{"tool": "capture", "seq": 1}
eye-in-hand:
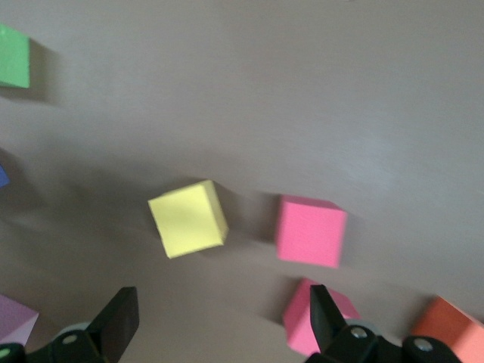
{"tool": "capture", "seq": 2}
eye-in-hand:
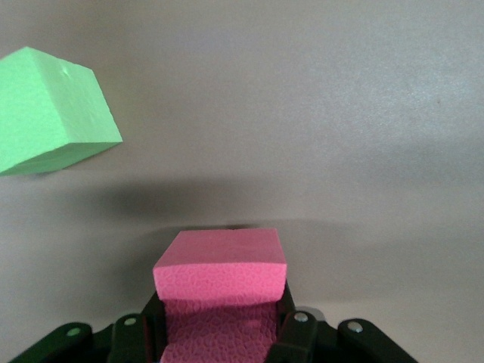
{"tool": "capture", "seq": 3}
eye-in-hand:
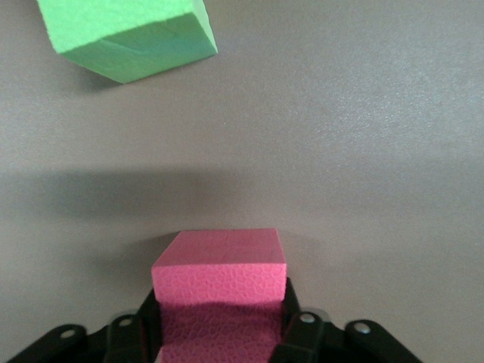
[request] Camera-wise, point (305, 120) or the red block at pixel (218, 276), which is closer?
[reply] the red block at pixel (218, 276)
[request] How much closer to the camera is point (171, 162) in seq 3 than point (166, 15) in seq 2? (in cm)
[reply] 3.3 cm
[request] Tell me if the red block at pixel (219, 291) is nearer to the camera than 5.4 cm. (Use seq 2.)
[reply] no
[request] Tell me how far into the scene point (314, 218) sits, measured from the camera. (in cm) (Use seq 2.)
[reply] 22.1 cm
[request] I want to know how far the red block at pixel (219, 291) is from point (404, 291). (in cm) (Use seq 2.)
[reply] 16.7 cm
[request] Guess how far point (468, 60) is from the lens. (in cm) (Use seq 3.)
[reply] 16.9 cm
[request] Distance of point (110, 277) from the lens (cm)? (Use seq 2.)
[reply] 24.6 cm
